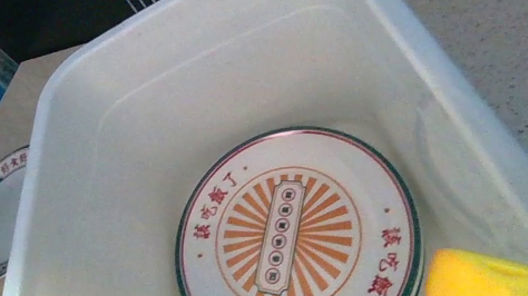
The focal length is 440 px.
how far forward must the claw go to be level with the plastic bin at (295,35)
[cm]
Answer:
23.7
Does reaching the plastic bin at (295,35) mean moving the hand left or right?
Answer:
right
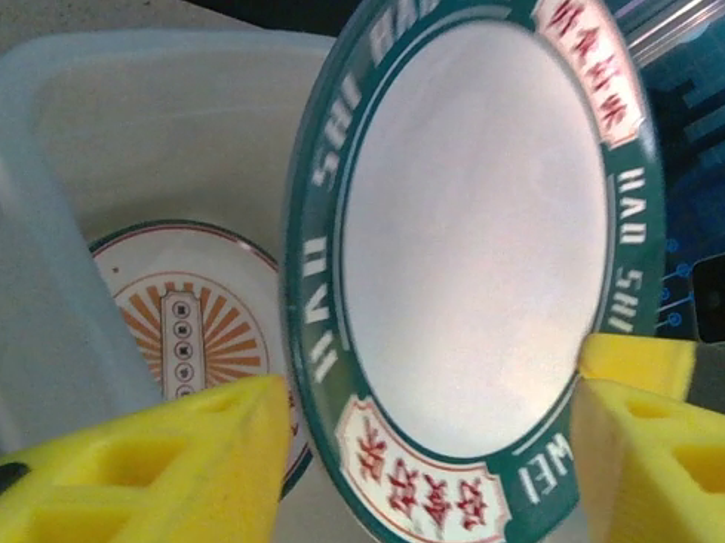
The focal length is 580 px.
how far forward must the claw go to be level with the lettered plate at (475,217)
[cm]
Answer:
8.8
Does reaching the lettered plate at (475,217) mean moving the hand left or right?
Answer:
right
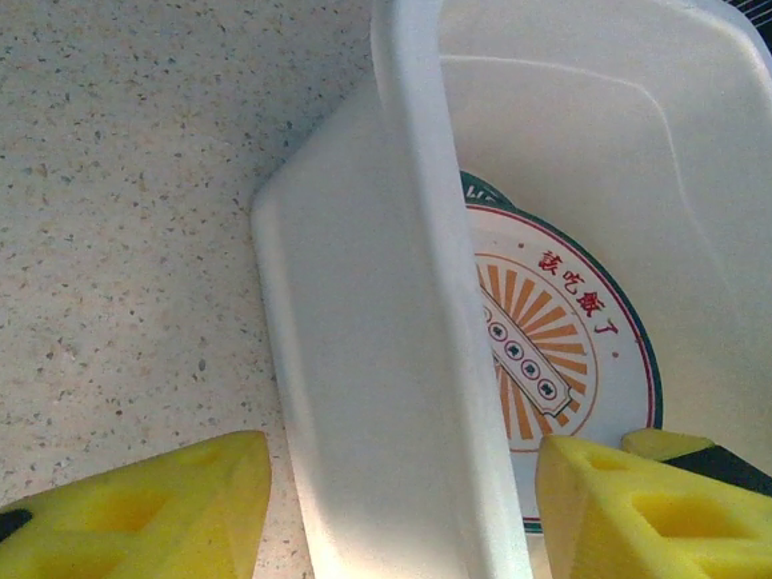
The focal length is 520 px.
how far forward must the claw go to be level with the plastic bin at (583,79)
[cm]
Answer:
19.2
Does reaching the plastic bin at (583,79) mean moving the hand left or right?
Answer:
right
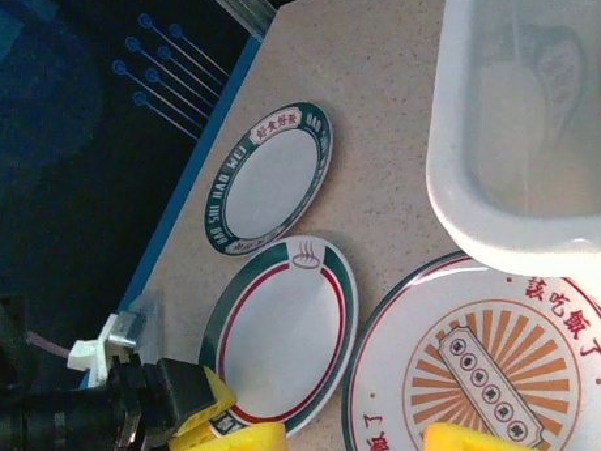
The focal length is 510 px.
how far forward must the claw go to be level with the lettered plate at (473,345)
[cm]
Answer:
19.7
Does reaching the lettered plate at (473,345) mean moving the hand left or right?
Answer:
right
